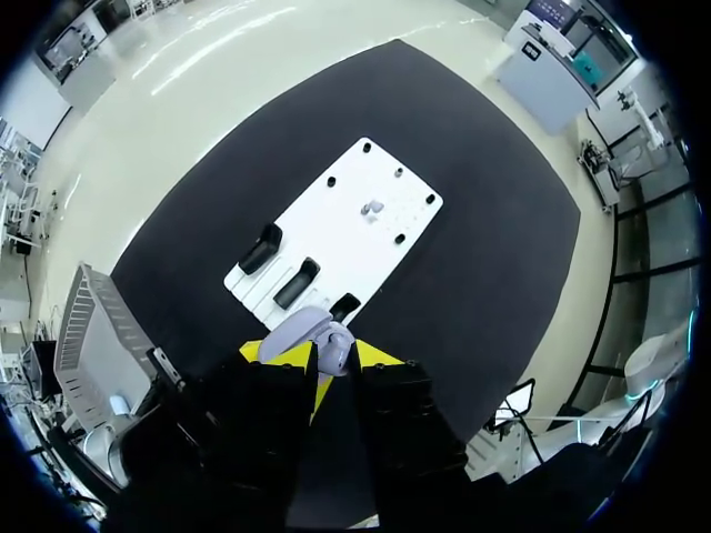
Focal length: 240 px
| direct distance pixel x=181, y=204–the case at x=306, y=324 | 12.7 inches |
| further back: pixel x=519, y=313 or the case at x=306, y=324 | Pixel x=519, y=313 |
| dist pixel x=249, y=110 to pixel x=519, y=313 | 23.4 inches |
| pixel x=449, y=84 camera distance | 15.1 inches |
| pixel x=249, y=110 depth | 13.4 inches |
| lens-to-pixel x=308, y=323 distance | 4.4 inches |
| pixel x=393, y=314 observed depth | 11.6 inches |
| distance from camera to pixel x=181, y=204 | 11.8 inches |
